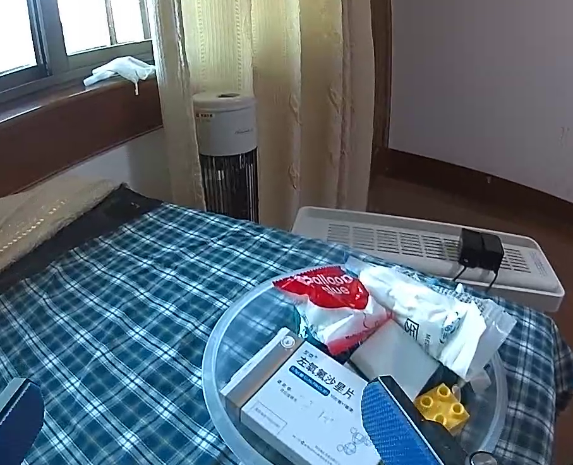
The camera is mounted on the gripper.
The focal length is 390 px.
Which is farther from the spot the photo was taken from, the point at <263, 464> or the point at <151, 346>?
[A] the point at <263, 464> [B] the point at <151, 346>
[B] the point at <151, 346>
Is the point at <371, 109> or the point at <369, 229> the nearer one?
[A] the point at <371, 109> [B] the point at <369, 229>
[B] the point at <369, 229>
Does the gap between the lens and the point at <446, 169> exceed 3900 mm?
[A] Yes [B] No
[B] No
What's the length of the vector from the point at <369, 229> to the point at <446, 169>?
[A] 2085 mm [B] 1137 mm [C] 620 mm
[A] 2085 mm
Verify: the point at <356, 21> has smaller depth from the camera than the point at <393, 69>.
[A] No [B] Yes
[B] Yes
Please estimate how far the point at <371, 109> lies from the point at <151, 346>.
[A] 178 mm [B] 342 mm [C] 654 mm [D] 1252 mm
[D] 1252 mm
How far is the point at <356, 21> located from the point at <393, 69>?
[A] 1374 mm [B] 2058 mm [C] 917 mm [D] 612 mm
[A] 1374 mm
